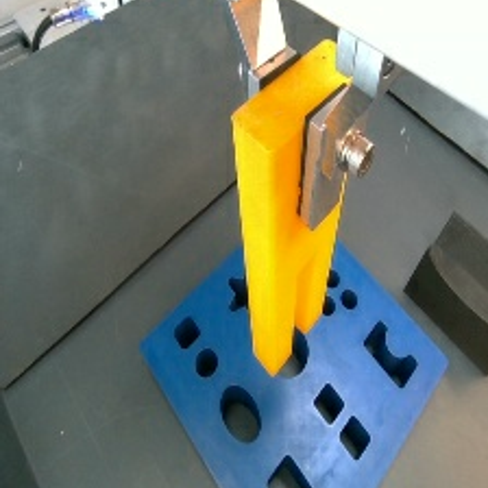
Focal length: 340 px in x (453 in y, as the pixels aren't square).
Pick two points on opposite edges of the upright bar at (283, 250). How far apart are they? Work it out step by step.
Physical size: about 15.6 cm
Edges: (279, 369), (290, 69)
Size in the image = sqrt((290 - 279)^2 + (369 - 69)^2) = 300 px
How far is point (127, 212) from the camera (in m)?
0.407
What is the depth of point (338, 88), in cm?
13.0
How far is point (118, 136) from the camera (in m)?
0.381
